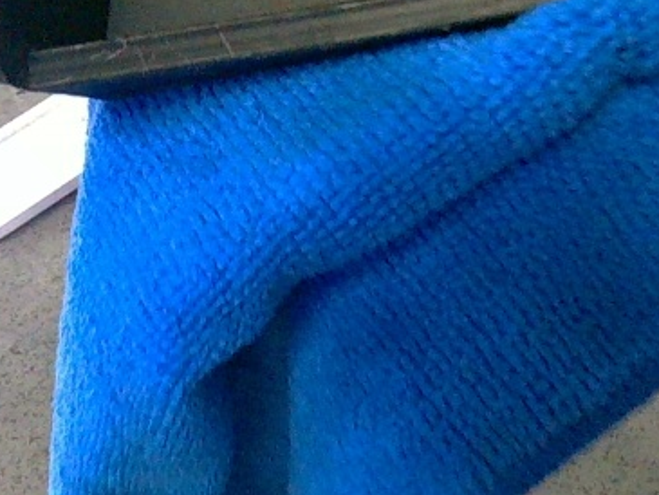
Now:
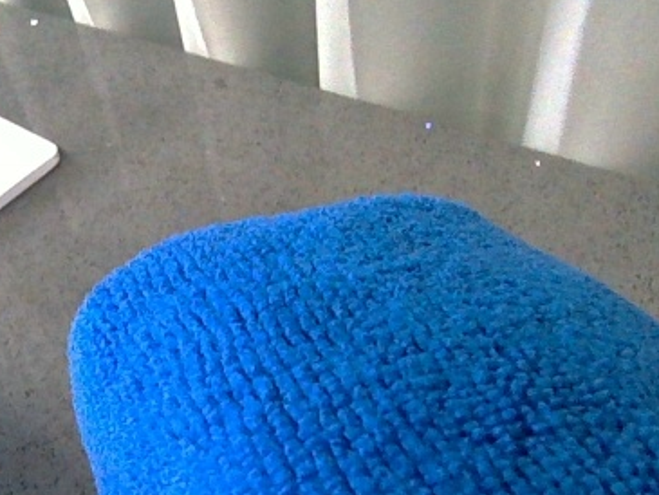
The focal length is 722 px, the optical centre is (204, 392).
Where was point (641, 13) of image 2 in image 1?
out of view
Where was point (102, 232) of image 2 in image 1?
hidden
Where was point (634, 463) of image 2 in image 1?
moved
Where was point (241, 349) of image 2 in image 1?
moved
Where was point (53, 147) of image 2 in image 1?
hidden
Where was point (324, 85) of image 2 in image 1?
hidden
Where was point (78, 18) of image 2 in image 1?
out of view
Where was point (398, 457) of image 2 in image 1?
moved
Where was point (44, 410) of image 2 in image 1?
hidden
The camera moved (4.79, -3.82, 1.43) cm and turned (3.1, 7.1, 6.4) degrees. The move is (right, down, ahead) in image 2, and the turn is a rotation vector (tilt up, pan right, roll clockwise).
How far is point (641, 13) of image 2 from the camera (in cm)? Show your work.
Match in image 1: out of view, so can't triangulate
Estimated depth: about 38.2 cm
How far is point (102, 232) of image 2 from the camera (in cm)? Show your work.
Match in image 1: hidden, so can't triangulate
Estimated depth: about 52.0 cm
